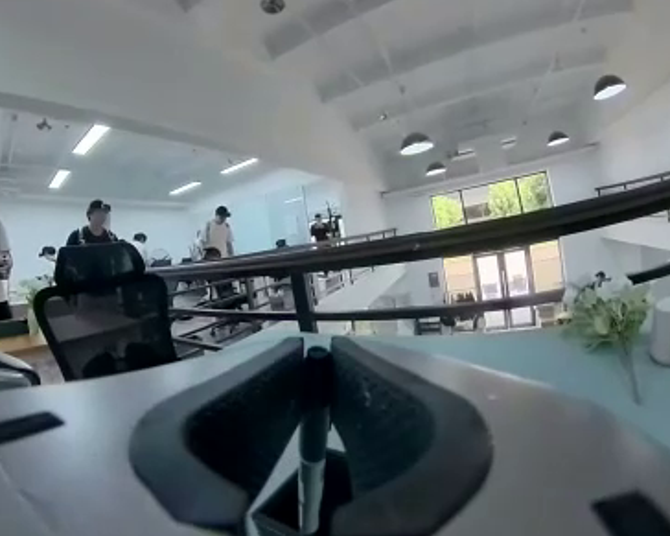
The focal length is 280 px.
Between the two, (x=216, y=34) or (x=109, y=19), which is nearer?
(x=109, y=19)

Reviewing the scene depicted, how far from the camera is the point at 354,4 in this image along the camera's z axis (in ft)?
8.206

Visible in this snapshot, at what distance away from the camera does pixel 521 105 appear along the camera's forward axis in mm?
4986

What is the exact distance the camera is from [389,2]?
7.979 feet

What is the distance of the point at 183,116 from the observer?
2.235m

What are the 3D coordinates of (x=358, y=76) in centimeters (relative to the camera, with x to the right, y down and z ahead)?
(47.4, -338.4, 419.9)

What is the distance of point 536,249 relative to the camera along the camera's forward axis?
6988 millimetres

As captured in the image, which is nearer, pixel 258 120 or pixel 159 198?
pixel 258 120

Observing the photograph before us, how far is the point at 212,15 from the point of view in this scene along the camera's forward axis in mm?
2229

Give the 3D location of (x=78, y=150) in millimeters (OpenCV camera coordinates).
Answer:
(-4030, -1611, 3046)

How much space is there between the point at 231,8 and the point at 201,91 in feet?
3.812

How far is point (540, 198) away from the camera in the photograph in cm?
587.3

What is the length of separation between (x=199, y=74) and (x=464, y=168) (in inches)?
238.38

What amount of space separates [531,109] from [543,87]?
62.2 centimetres

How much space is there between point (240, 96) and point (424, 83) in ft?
12.194

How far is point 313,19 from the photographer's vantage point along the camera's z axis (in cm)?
273.0

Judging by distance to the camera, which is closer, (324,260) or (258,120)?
(324,260)

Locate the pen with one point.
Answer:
[308, 431]
